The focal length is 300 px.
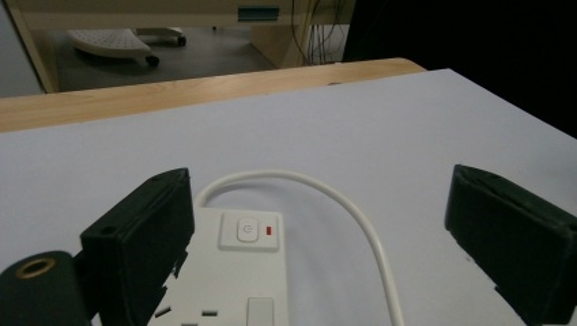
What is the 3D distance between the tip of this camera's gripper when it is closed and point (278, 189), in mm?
148

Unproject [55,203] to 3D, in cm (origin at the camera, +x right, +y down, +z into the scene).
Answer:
(-16.8, 2.9, 21.1)

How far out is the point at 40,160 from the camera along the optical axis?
23.7 centimetres

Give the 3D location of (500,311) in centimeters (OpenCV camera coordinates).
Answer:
(15.0, 10.5, 20.6)

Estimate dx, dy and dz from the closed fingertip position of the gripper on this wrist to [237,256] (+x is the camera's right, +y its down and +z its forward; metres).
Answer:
(-0.041, 0.050, 0.066)

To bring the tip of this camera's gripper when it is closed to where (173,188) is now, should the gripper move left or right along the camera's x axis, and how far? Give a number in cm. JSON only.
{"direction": "left", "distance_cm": 4.2}

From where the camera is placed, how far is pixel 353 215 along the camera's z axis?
7.57 inches

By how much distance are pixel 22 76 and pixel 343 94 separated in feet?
4.079

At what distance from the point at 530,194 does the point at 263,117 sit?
0.287 m

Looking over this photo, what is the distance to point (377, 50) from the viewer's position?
1.345 meters

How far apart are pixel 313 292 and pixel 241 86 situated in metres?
0.311

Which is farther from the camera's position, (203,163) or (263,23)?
(263,23)

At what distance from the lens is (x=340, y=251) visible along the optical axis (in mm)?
221

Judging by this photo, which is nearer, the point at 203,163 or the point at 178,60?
the point at 203,163

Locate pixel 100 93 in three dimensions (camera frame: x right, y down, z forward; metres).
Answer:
(-0.226, -0.084, 0.353)

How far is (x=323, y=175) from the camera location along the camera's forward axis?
0.281m

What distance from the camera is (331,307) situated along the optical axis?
0.188 metres

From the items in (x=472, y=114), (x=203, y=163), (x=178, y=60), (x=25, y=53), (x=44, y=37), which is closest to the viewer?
(x=203, y=163)

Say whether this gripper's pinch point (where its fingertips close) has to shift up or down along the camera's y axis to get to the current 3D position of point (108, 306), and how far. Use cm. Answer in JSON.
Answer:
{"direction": "down", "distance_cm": 2.3}

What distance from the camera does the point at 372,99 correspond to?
418 millimetres

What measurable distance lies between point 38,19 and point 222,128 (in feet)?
3.899

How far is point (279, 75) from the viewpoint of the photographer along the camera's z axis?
18.35 inches

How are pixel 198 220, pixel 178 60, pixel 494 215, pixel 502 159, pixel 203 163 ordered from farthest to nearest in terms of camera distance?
pixel 178 60, pixel 502 159, pixel 203 163, pixel 198 220, pixel 494 215

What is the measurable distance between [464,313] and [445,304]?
0.013m

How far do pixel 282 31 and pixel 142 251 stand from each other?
185.5cm

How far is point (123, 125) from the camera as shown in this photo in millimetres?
286

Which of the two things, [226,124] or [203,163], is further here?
[226,124]
